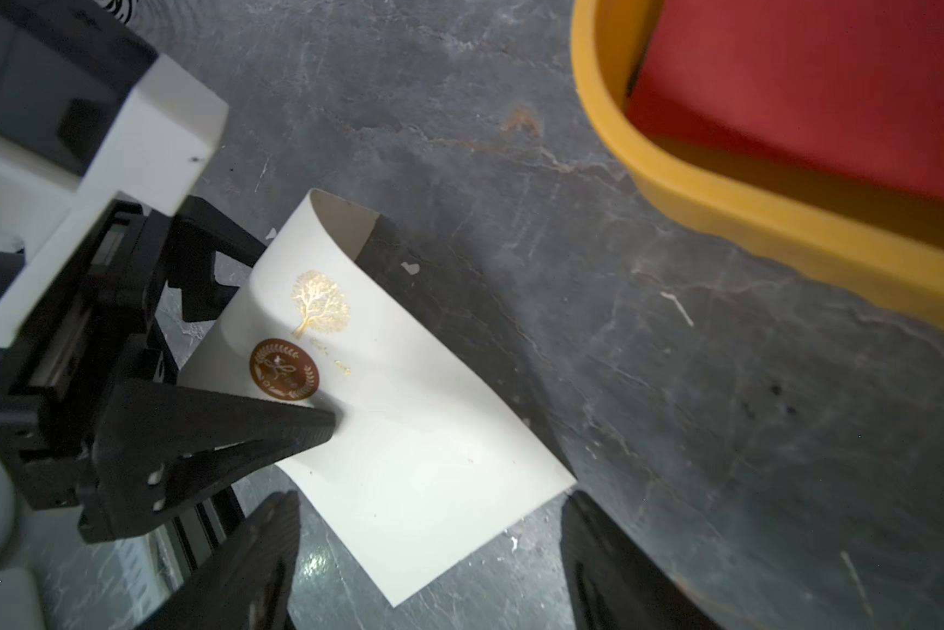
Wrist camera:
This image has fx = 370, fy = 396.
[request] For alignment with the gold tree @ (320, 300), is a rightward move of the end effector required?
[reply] Nope
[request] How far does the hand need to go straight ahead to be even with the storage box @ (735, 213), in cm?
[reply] 1.3 cm more.
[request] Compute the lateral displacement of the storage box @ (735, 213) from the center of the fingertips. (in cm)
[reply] Around 6.3 cm to the right.
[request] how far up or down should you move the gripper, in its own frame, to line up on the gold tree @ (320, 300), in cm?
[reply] The TCP, moving up or down in gripper coordinates to center on the gold tree @ (320, 300), needs to go 2.3 cm up.
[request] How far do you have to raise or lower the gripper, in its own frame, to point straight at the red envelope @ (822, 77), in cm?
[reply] The TCP, moving up or down in the tool frame to center on the red envelope @ (822, 77), needs to go 9.4 cm up.
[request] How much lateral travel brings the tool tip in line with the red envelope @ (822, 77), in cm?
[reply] 10.4 cm to the right, roughly.
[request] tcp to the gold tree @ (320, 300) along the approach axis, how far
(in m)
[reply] Around 0.068 m forward.
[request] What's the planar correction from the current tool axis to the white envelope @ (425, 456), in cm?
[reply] Move 0.2 cm to the left and 3.6 cm down.
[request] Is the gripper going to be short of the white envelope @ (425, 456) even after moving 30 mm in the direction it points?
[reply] Yep
